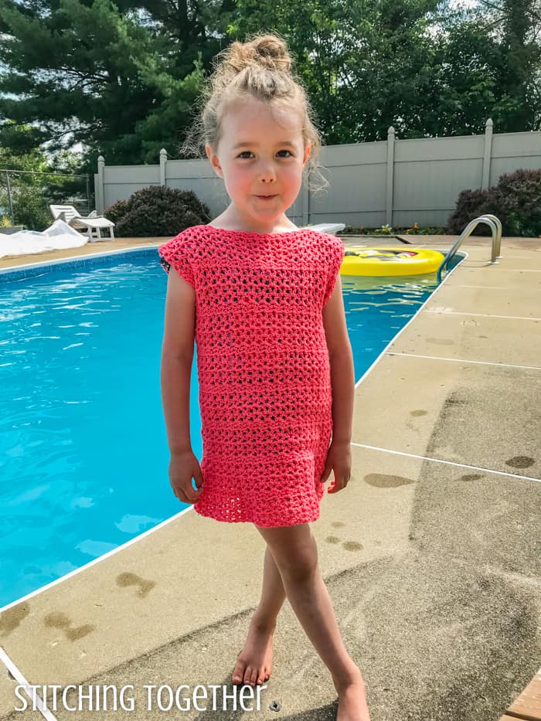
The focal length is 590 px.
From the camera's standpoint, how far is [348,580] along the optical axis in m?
1.75

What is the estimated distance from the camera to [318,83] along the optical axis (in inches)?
734

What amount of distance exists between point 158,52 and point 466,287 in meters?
16.3

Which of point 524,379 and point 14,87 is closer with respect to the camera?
point 524,379

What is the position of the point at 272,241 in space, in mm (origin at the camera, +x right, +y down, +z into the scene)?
(4, -268, 1335)

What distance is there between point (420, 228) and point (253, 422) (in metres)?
15.3

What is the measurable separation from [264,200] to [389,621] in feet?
3.71

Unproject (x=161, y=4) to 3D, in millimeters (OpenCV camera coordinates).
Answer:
(-3810, -12502, 20828)

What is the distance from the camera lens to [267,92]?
4.10 ft

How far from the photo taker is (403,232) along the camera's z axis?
15250mm

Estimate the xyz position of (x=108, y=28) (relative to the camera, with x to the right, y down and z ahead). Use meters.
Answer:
(-4.97, -10.19, 18.23)

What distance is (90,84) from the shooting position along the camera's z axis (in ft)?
68.8

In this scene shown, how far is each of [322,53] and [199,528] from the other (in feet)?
62.1

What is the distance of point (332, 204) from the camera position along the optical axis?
16625 mm

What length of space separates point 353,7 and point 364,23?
598 mm

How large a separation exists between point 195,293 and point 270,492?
0.46 meters

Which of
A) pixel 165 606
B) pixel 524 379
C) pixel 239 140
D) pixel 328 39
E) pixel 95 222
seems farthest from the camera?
pixel 328 39

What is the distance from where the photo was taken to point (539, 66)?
57.2ft

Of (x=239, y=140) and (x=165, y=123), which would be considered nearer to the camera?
(x=239, y=140)

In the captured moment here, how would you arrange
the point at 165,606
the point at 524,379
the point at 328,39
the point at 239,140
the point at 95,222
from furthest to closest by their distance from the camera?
the point at 328,39 > the point at 95,222 > the point at 524,379 > the point at 165,606 > the point at 239,140

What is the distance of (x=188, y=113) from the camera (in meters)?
18.8

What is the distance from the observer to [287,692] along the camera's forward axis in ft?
4.52

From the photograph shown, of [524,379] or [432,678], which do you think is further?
[524,379]
